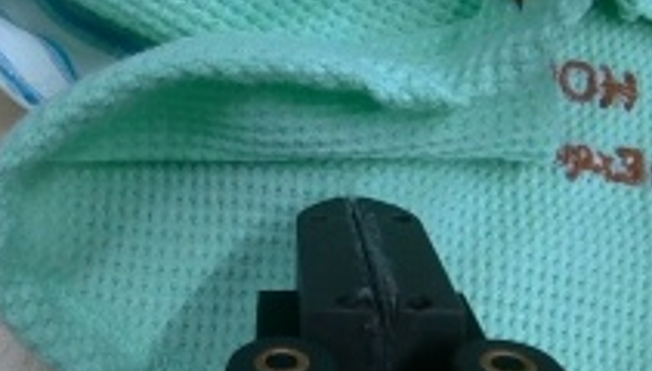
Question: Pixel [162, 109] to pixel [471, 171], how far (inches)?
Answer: About 1.9 in.

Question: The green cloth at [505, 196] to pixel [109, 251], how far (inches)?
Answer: About 2.4 in.

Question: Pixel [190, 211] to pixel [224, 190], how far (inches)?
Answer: About 0.2 in.

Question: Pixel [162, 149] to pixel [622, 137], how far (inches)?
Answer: About 3.5 in.

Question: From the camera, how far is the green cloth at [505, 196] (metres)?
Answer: About 0.105 m.

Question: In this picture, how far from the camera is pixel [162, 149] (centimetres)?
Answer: About 9.4 cm.

